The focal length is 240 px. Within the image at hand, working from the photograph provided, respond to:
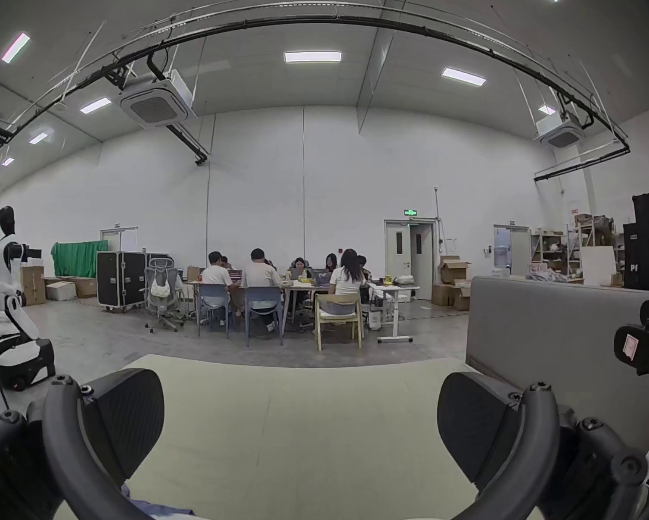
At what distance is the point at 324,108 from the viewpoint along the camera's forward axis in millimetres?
6131

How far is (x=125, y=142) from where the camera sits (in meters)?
5.682

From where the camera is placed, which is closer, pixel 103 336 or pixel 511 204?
pixel 103 336

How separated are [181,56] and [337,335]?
6.315 m

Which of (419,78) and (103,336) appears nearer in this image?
(103,336)

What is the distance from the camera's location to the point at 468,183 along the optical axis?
21.082 feet

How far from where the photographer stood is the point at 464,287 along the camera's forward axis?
4903 mm

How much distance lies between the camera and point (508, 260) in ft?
22.044

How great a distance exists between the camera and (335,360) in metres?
2.624

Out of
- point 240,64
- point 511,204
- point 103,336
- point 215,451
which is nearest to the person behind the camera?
point 215,451

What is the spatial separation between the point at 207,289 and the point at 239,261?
2.851 metres

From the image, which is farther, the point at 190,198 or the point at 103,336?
the point at 190,198

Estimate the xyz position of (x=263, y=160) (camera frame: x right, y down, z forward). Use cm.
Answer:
(-158.6, -265.0, 603.4)

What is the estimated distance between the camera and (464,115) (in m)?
6.142

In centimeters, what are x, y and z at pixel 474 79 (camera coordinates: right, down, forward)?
(387.8, -443.7, 430.1)

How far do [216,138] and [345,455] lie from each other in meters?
7.385

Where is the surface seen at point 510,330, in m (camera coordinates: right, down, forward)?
(0.878, 0.332, 0.916)

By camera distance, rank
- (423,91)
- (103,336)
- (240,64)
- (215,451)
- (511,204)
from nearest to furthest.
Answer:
(215,451) < (103,336) < (240,64) < (423,91) < (511,204)

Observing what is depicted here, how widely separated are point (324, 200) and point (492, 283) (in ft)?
17.660

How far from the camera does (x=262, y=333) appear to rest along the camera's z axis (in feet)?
11.928

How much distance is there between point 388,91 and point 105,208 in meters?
9.279

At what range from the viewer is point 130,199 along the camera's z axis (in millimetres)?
5752

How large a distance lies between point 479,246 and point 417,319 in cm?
372.0
